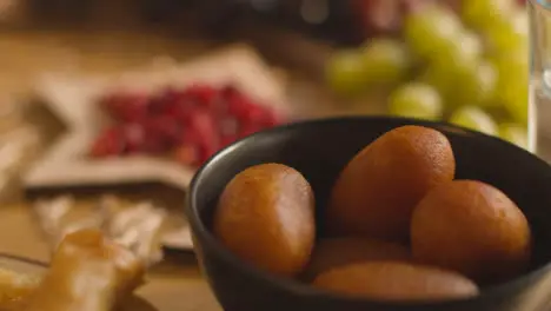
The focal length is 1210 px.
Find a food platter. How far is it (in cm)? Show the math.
Pixel: (148, 78)
Edge pixels: (24, 177), (269, 66)
Size in the image = sqrt((269 - 24)^2 + (177 - 66)^2) = 269 px
Actual size ≈ 15.2 cm
Distance from the camera = focal length * actual size / size in the image = 1210 * 15.2 / 269 = 68.4 cm
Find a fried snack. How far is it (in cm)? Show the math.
Pixel: (396, 282)
Edge pixels: (316, 278), (477, 286)
Size in the image = sqrt((477 - 316)^2 + (286 - 278)^2) = 161 px
Actual size ≈ 5.5 cm
Distance from the camera = focal length * actual size / size in the image = 1210 * 5.5 / 161 = 41.3 cm
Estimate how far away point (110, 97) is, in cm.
68.8
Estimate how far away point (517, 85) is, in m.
0.634
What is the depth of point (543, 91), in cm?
55.3
